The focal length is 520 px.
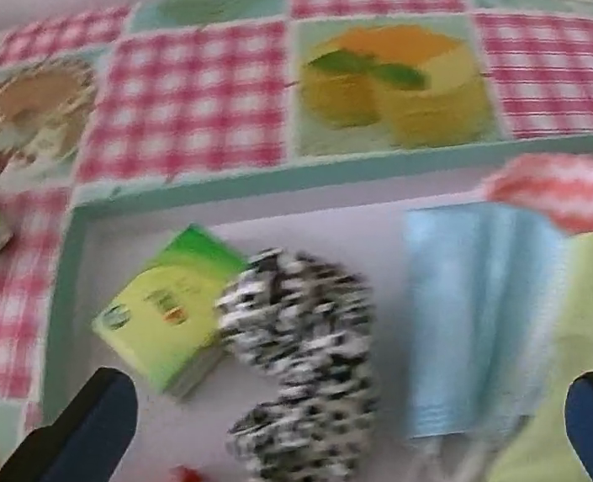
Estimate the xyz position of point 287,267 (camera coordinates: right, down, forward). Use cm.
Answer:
(-0.3, 0.9, 17.7)

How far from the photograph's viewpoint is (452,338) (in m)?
0.173

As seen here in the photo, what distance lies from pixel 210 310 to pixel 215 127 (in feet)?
0.419

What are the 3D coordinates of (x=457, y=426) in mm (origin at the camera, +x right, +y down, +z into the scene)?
(54, 64, 163)

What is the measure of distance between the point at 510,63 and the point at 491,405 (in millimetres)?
219

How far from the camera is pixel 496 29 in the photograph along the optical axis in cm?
30.8

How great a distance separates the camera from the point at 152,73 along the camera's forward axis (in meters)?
0.321

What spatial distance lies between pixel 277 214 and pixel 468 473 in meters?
0.145

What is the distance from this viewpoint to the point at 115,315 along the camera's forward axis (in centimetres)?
20.6

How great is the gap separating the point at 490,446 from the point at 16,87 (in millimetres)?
378

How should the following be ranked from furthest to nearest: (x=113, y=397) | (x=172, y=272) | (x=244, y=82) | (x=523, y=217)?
(x=244, y=82) > (x=172, y=272) > (x=523, y=217) > (x=113, y=397)

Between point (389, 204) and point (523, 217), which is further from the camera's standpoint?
point (389, 204)

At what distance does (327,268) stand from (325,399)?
0.148 feet

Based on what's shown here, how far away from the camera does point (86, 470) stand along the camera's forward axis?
0.279 ft

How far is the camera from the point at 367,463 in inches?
7.22

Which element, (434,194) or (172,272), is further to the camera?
(434,194)

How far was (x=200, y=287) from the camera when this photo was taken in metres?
0.207

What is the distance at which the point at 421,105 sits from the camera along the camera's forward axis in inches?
11.05

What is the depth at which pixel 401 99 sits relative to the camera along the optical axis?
0.931ft

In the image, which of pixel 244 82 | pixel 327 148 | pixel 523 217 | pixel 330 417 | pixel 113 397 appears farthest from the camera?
pixel 244 82

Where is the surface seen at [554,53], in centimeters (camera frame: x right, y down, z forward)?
(16.7, -12.3, 29.2)

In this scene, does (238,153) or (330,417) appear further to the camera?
(238,153)

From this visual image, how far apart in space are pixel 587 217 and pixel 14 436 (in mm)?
282
